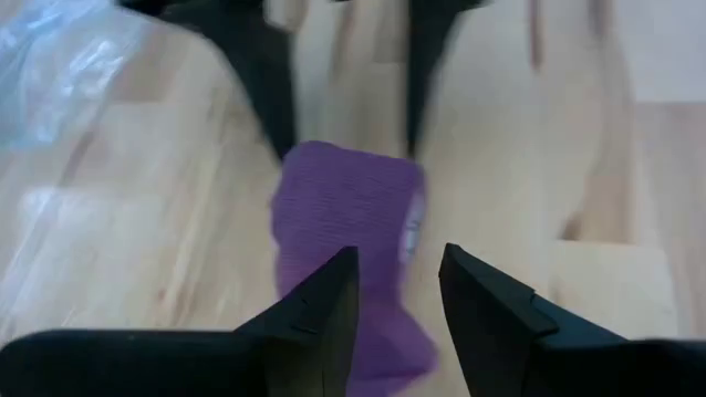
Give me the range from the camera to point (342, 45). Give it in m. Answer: 0.222 m, roughly.
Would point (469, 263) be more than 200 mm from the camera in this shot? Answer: No
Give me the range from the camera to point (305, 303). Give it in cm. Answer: About 6.9 cm.
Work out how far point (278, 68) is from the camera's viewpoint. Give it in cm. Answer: About 16.1 cm.
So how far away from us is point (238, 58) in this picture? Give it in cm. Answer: It's about 15.1 cm away.
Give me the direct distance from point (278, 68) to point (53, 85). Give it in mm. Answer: Around 205 mm.
